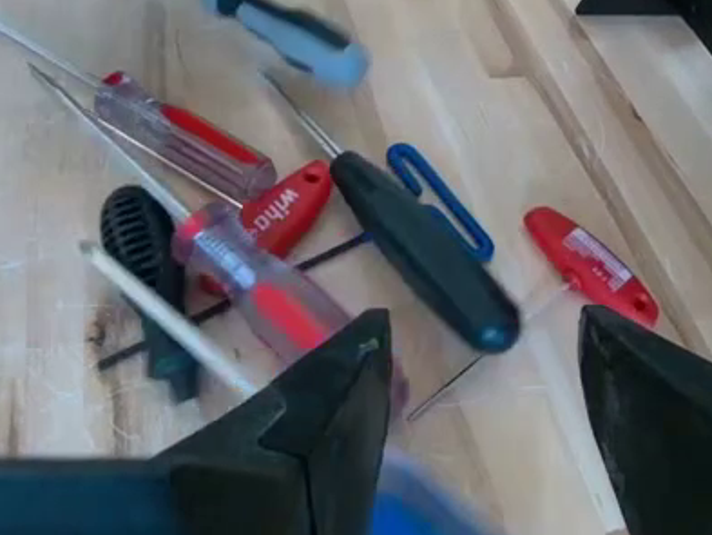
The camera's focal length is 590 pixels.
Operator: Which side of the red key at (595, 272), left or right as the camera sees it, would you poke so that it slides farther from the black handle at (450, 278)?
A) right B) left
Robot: B)
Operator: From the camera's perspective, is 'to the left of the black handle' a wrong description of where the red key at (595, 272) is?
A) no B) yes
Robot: B)
